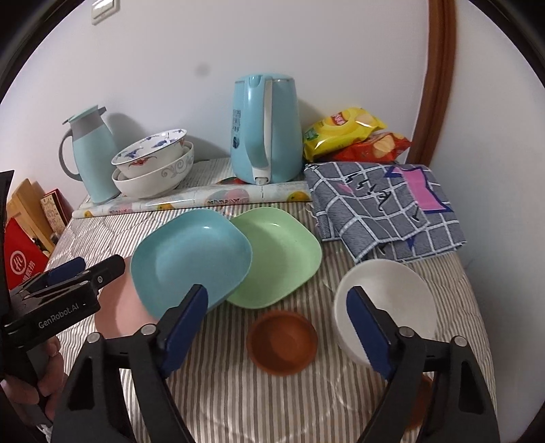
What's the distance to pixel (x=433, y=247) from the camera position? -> 274 mm
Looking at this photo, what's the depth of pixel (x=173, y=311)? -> 82 mm
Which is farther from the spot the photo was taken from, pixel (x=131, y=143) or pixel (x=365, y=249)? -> pixel (x=131, y=143)
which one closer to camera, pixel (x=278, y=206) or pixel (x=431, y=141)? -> pixel (x=278, y=206)
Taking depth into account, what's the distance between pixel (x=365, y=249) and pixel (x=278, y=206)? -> 177 mm
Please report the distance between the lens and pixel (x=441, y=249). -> 265 mm
